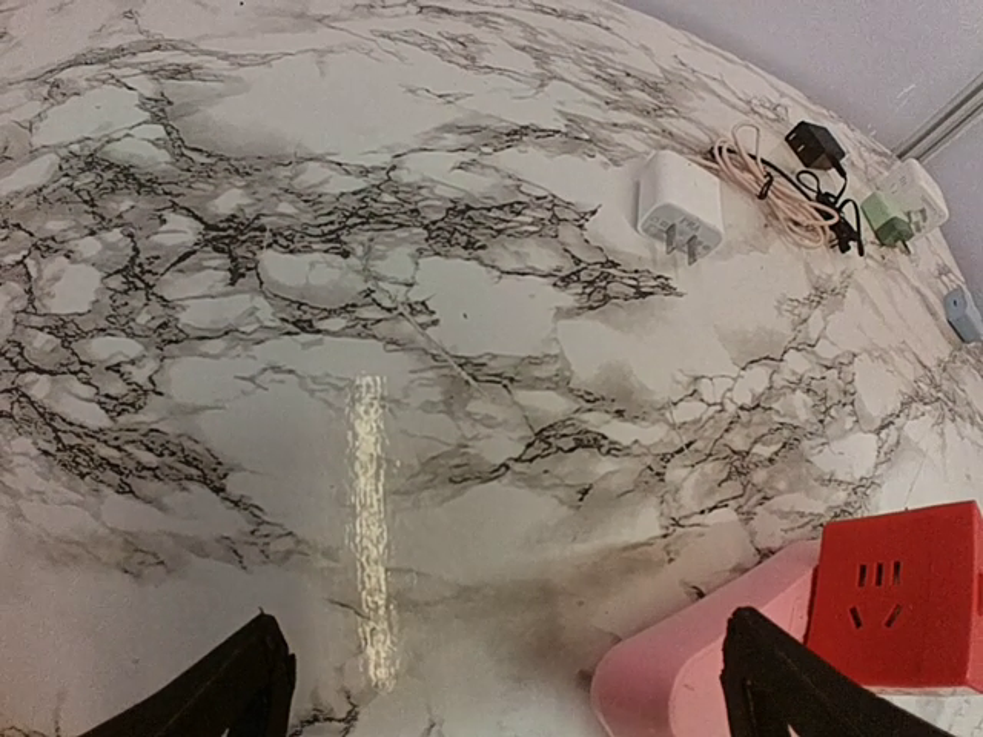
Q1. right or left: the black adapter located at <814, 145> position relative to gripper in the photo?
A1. Right.

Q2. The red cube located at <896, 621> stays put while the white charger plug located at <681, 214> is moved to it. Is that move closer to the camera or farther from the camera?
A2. Closer.

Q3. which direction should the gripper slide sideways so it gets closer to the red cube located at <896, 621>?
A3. Right.

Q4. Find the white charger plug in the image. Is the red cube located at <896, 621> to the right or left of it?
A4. Right.

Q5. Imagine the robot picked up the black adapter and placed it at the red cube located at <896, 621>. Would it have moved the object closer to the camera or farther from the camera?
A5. Closer.

